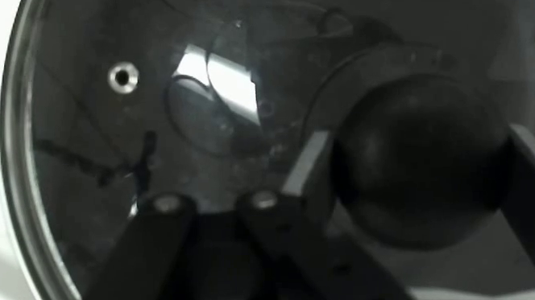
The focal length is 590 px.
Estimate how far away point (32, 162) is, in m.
0.20
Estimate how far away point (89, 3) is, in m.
0.20
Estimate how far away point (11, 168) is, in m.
0.19
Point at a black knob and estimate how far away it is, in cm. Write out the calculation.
Pixel: (423, 158)
Opposite edges: (421, 75), (421, 250)
Size in the image = 250 - 75 = 175 px
Real size ≈ 4.8 cm
Distance = focal length * real size / size in the image = 590 * 4.8 / 175 = 16.2 cm
